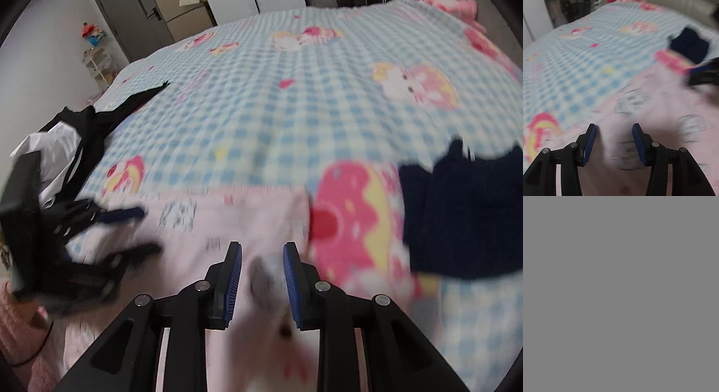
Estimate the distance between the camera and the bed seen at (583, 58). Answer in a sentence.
The camera depth at the bed seen at (583, 58) is 9.3 inches.
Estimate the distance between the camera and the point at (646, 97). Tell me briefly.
The camera depth at the point at (646, 97) is 5.3 inches.
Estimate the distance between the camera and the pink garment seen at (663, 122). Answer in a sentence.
The camera depth at the pink garment seen at (663, 122) is 4.5 inches.
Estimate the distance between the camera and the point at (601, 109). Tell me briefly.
The camera depth at the point at (601, 109) is 5.3 inches.
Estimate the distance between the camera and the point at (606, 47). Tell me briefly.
The camera depth at the point at (606, 47) is 10.4 inches.
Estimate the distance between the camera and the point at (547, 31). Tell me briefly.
The camera depth at the point at (547, 31) is 37.8 inches.
